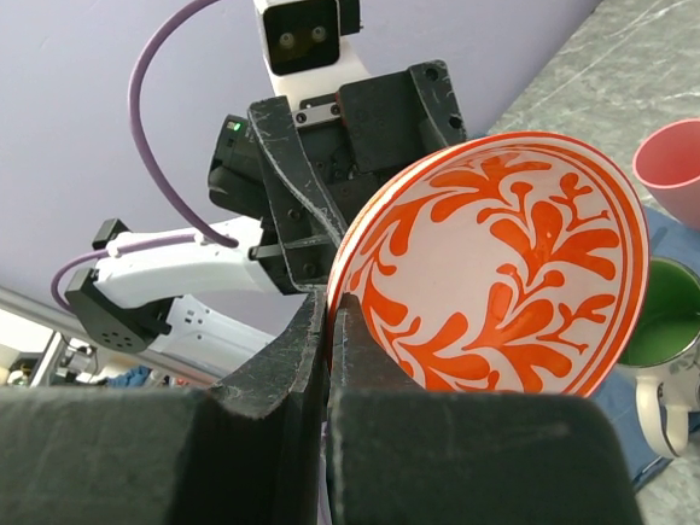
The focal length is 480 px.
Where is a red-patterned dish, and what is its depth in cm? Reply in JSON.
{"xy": [494, 266], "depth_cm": 17.8}
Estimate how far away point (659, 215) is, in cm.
52.9
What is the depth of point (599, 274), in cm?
16.9
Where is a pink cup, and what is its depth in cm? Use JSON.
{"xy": [680, 163], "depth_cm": 47.6}
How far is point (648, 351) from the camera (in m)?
0.44
